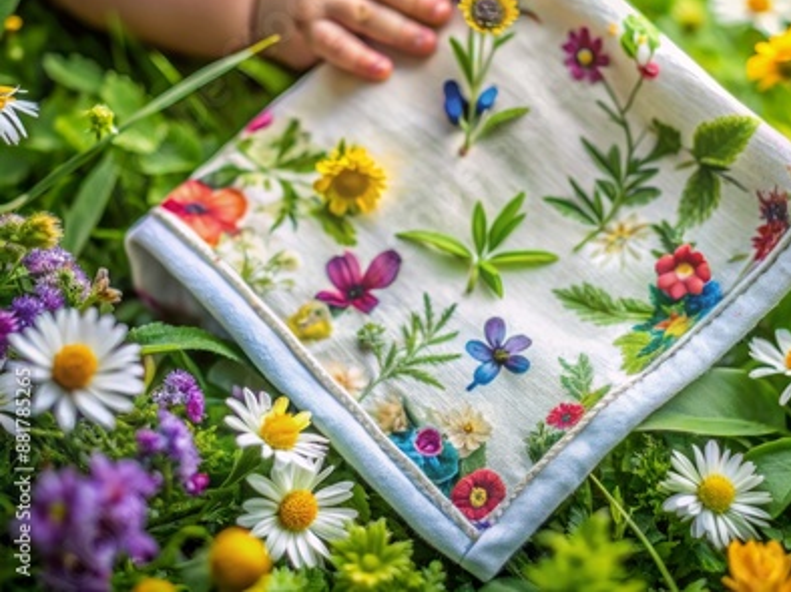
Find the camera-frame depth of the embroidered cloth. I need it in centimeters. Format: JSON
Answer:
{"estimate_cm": 74.3}
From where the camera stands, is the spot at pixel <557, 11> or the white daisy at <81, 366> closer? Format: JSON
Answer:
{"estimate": "white daisy at <81, 366>"}
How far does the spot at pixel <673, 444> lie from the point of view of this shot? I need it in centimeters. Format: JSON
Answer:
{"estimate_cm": 70.1}
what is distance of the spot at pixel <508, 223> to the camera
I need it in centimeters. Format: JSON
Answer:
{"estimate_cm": 74.5}
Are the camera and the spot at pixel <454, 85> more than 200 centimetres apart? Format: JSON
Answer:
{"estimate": false}
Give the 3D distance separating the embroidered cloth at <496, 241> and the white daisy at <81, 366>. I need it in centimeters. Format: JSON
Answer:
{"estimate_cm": 21.2}
